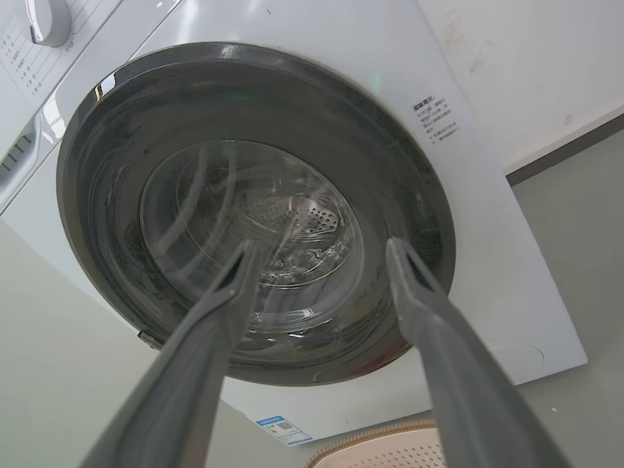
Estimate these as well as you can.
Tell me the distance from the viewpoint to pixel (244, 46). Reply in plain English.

It's roughly 11.1 inches from the lens.

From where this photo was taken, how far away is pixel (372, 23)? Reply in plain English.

Its depth is about 11.2 inches.

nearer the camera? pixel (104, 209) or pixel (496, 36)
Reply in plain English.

Pixel (104, 209) is the nearer one.

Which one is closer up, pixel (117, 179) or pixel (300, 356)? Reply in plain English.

Pixel (117, 179), it seems.

